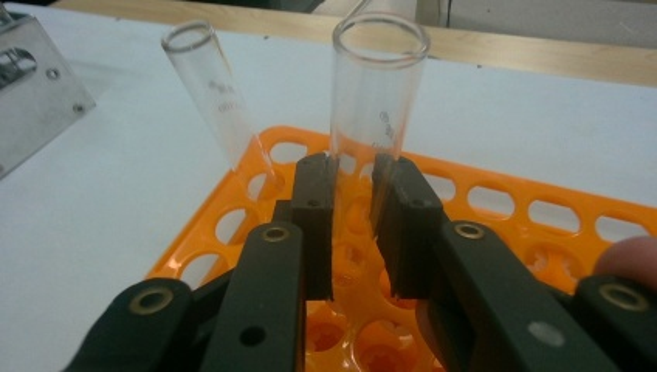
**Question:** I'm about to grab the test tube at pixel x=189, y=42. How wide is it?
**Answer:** 15 mm

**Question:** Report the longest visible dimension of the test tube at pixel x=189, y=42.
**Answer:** 68 mm

